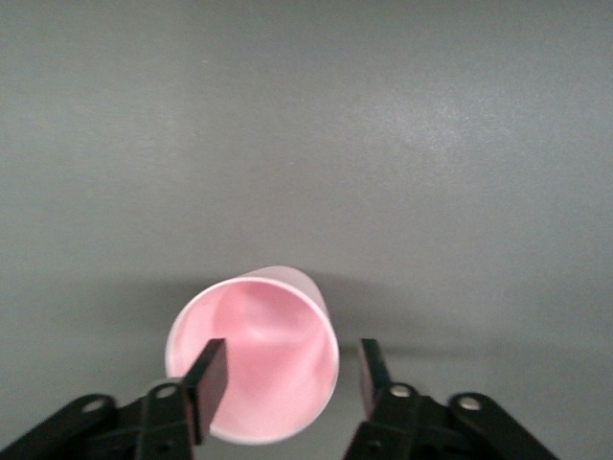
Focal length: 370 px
the depth at the pink cup near (254, 356)? In cm, please.
=> 19.8 cm.
need distance the point at (306, 254) to the point at (309, 48)
In cm, please.
=> 13.1 cm.
In this picture, how far from the camera is the point at (309, 48)? In cm, please.
=> 23.4 cm.
